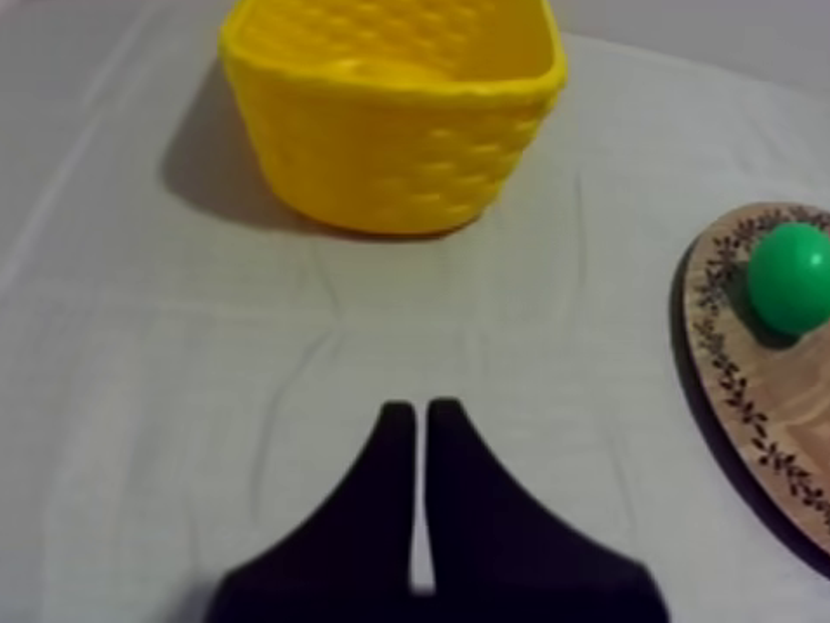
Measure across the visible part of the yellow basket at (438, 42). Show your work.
True span ≈ 16.7 cm
Edge pixels: (238, 102), (553, 102)
Apparent span = 553 - 238 = 315 px
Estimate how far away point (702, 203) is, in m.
0.476
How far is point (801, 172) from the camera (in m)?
0.536
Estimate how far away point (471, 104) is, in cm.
31.2
